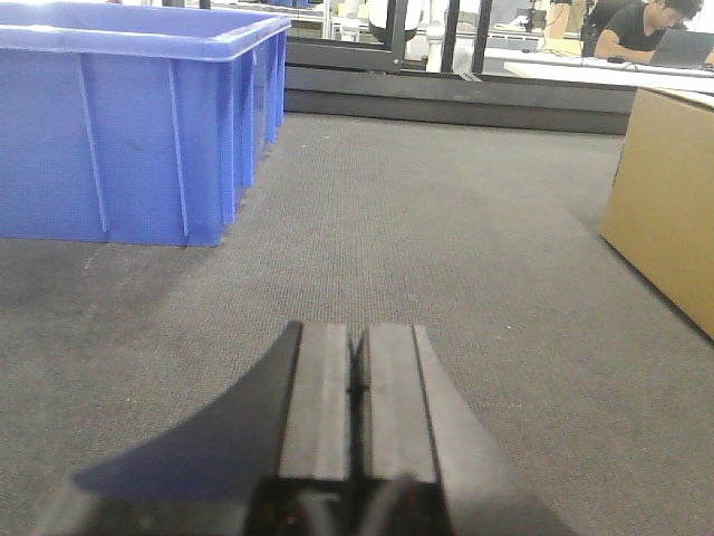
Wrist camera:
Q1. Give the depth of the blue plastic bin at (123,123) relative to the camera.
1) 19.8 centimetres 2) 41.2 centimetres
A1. 2

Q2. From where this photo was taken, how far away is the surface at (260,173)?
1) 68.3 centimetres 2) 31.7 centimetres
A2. 1

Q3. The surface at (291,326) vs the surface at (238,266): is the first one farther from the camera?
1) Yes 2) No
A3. 2

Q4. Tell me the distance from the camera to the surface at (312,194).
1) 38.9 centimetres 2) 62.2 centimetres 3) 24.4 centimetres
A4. 2

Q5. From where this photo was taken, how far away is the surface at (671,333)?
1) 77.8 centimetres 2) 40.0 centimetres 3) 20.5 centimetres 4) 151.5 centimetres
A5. 2

